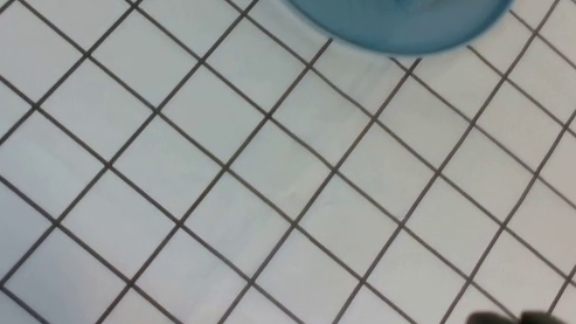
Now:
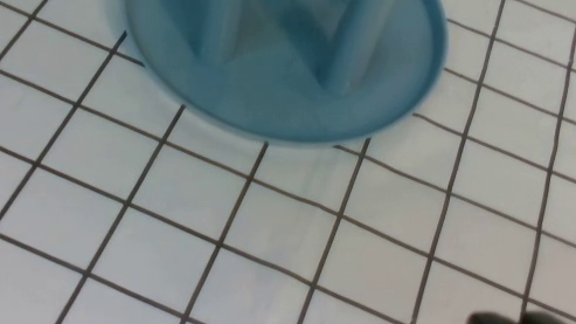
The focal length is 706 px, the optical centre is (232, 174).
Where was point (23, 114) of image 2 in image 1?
out of view
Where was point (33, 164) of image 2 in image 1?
[131, 5]
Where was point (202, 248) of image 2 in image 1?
[253, 115]
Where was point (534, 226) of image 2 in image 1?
[533, 170]
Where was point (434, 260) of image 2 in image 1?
[439, 175]
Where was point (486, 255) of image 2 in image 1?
[484, 184]
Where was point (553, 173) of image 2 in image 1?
[567, 130]
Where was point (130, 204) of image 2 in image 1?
[203, 62]
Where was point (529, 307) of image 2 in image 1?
[503, 234]
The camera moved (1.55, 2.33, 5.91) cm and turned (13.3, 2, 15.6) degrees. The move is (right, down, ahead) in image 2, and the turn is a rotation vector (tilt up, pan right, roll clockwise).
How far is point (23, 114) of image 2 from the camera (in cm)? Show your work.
Same point in image 1: out of view, so can't triangulate
Estimated depth ≈ 35.7 cm
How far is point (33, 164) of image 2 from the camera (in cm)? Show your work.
Same point in image 1: (131, 5)
Lens distortion: small
Corrected for the turn = (131, 5) rotated by (-13.3, -2, -15.6) degrees = (89, 205)
Parallax in x = 89 − 33 = 56 px
Pixels from centre = 89 − 232 = -143 px
Depth = (focal length × move right − pixels from centre × move ahead) / parallax = (706 × 1.55 − (-143) × 5.91) / 56 = (1094.3 − (-845.13)) / 56 = 1939.43 / 56 = 34.6 cm
